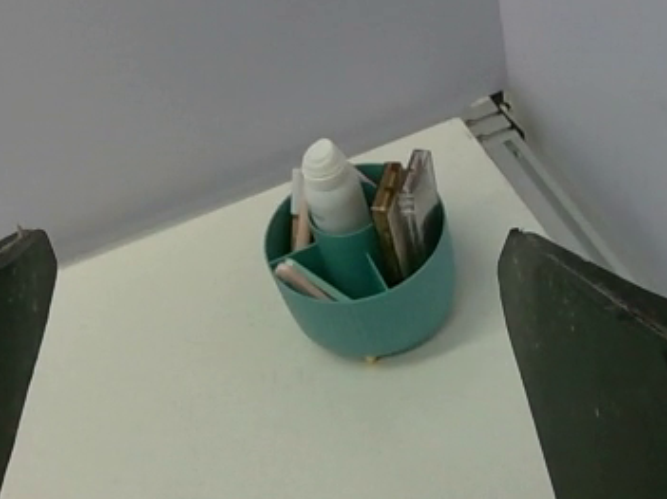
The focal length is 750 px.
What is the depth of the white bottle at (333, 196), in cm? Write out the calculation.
Physical span ≈ 7.2 cm
Opposite edges: (318, 141), (344, 233)
Apparent span = sqrt((344 - 318)^2 + (233 - 141)^2) = 96 px
Depth = focal length * physical span / apparent span = 750 * 7.2 / 96 = 56.2 cm
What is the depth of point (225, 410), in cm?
61.2
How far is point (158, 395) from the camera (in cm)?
64.3
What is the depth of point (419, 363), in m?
0.591
